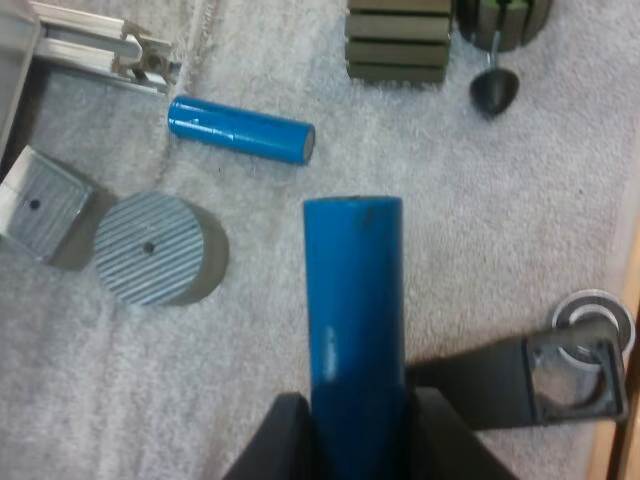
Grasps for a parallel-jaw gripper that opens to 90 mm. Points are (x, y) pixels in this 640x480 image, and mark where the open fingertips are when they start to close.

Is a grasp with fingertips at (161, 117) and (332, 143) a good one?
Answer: Yes

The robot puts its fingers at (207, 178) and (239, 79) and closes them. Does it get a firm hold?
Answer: Yes

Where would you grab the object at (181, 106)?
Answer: [[232, 176], [255, 91]]

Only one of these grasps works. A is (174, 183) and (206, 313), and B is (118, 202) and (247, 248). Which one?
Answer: A

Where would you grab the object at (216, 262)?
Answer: [[154, 329], [187, 177]]

